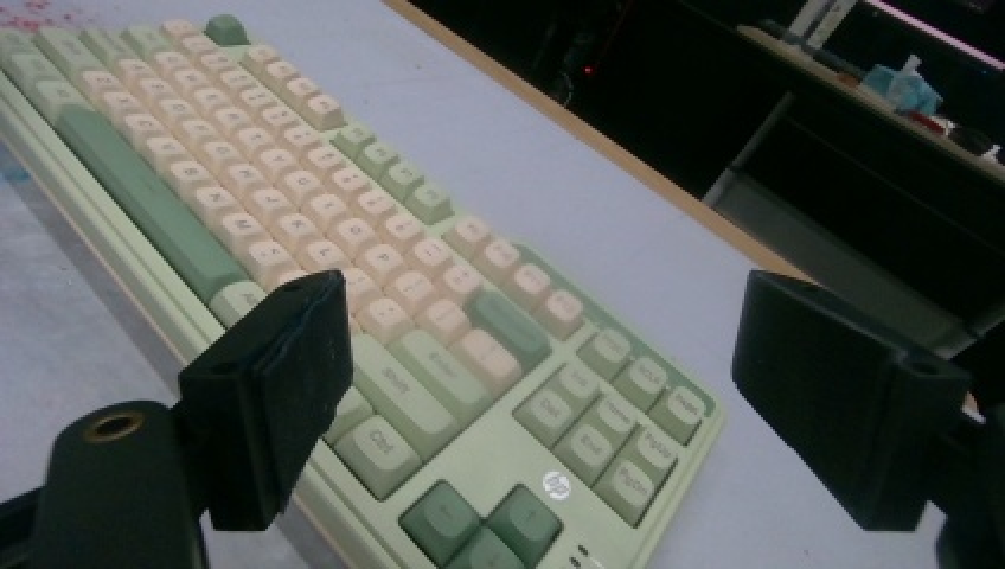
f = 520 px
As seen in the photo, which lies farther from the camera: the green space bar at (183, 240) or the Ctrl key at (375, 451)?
The green space bar
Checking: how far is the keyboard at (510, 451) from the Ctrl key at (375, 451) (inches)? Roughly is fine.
2 inches
